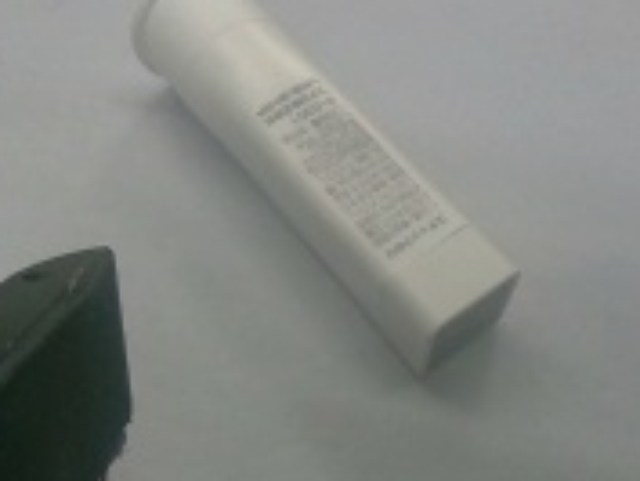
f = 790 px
Query: Give a pixel on the tube, and its distance along the optical axis in cm.
Result: (327, 164), 13.4 cm
Query: How far away does the spot at (616, 265) sit from the point where this was shot?
Result: 14.6 cm.
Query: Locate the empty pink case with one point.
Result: No empty pink case in this image.
Query: From the camera, how far is the spot at (630, 475)?
Result: 12.3 cm.
